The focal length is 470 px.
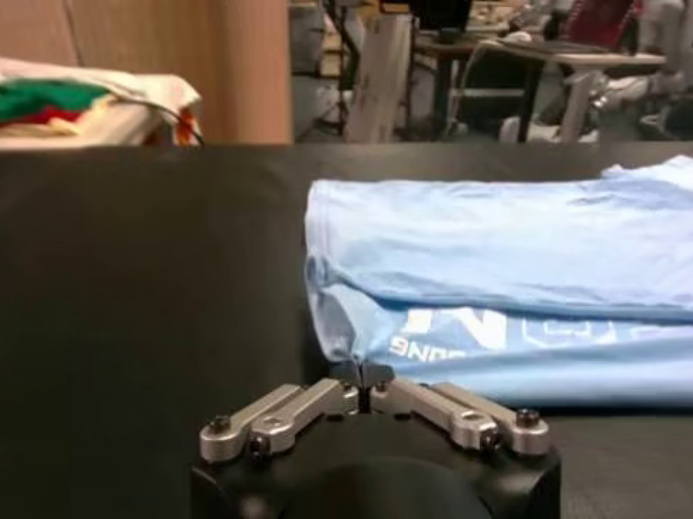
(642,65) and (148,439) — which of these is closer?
(148,439)

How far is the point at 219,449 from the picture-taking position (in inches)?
5.94

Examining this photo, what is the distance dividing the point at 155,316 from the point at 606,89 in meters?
2.15

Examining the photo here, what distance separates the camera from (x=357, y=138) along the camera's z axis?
2.88 meters

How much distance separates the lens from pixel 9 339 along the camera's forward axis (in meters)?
0.26

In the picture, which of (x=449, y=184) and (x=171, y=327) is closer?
(x=171, y=327)

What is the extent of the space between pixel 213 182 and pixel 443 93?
1.94 meters

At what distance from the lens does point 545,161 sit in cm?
54.7

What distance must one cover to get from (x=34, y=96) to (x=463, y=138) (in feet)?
10.94

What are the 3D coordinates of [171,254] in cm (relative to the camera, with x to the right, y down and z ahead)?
(-13.3, -0.4, 34.9)

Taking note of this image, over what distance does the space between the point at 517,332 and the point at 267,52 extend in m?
1.40

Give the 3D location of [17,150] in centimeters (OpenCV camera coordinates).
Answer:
(-39.5, -13.1, 54.6)

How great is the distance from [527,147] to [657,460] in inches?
18.14

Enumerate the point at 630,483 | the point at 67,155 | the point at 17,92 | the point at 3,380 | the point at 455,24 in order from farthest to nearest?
the point at 455,24 → the point at 17,92 → the point at 67,155 → the point at 3,380 → the point at 630,483

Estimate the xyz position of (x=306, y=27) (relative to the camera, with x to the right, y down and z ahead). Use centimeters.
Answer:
(-46.0, -269.4, 536.1)

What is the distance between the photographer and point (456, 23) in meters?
3.00

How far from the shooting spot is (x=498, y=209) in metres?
0.41

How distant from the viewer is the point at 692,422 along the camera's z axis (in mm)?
225

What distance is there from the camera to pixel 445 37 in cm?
232.7

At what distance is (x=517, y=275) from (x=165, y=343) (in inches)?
9.17

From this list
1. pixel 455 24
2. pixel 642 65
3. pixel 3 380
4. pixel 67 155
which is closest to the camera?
pixel 3 380

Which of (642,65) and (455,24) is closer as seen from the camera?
(642,65)

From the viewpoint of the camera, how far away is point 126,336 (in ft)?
0.88
